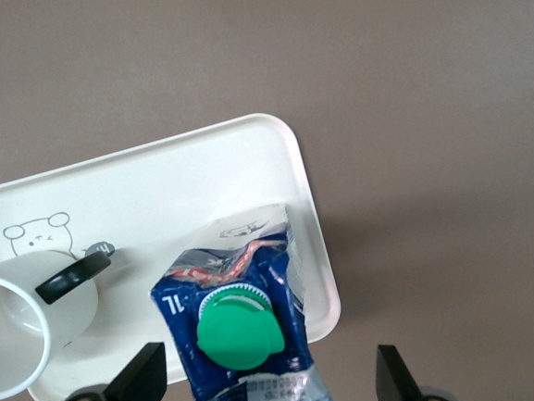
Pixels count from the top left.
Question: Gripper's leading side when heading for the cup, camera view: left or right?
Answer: left

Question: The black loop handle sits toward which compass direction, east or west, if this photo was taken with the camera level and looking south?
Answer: east

